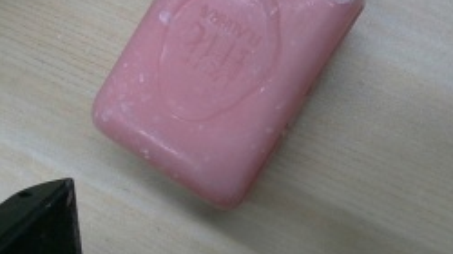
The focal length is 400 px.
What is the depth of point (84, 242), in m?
0.144
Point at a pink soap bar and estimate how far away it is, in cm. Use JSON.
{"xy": [256, 9], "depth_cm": 10.8}
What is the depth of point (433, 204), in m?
0.130
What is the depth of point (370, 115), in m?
0.133
